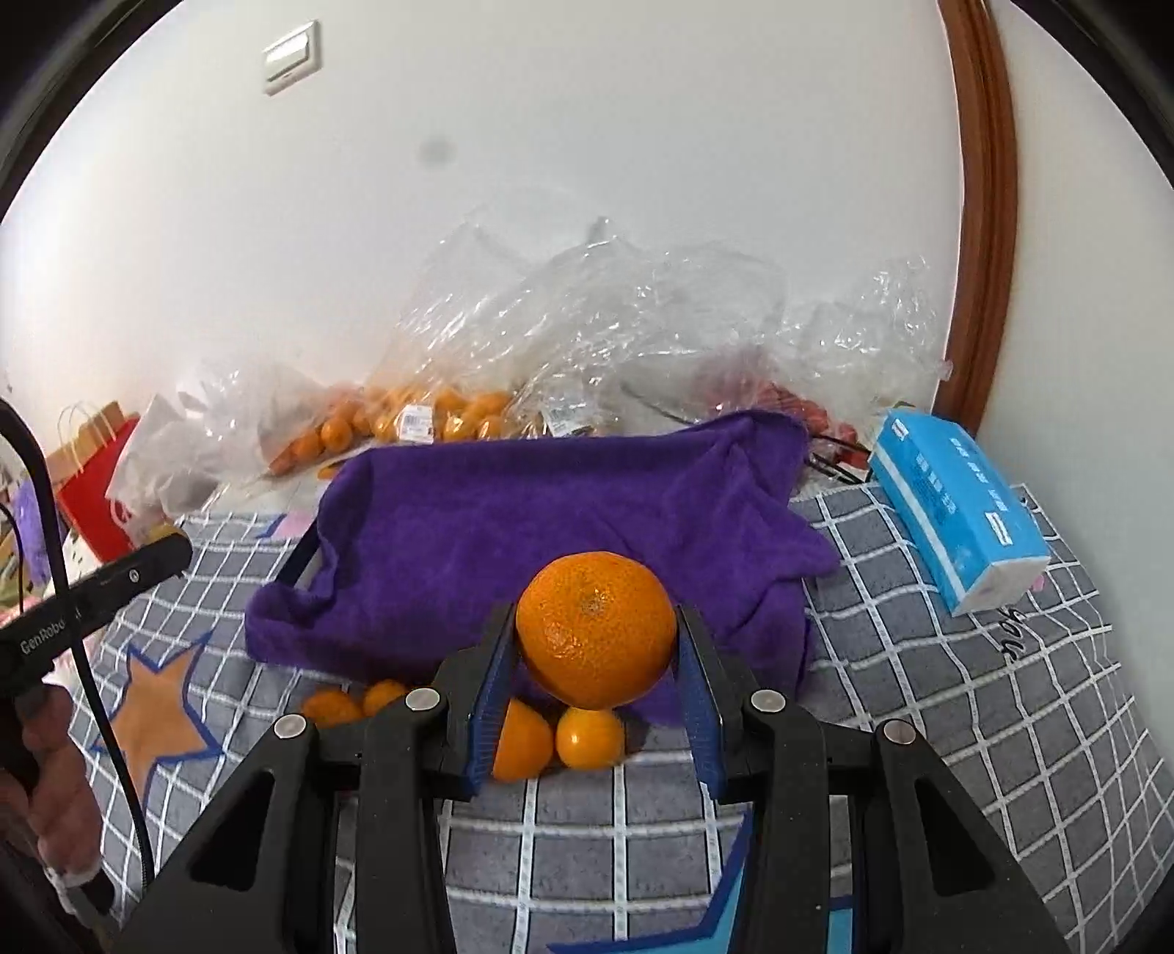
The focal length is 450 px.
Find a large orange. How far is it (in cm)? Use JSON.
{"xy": [596, 624], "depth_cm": 9.5}
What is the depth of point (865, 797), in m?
0.056
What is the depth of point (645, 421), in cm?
38.7
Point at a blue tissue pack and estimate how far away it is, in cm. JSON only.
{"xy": [984, 551], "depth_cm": 19.0}
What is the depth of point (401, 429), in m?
0.441
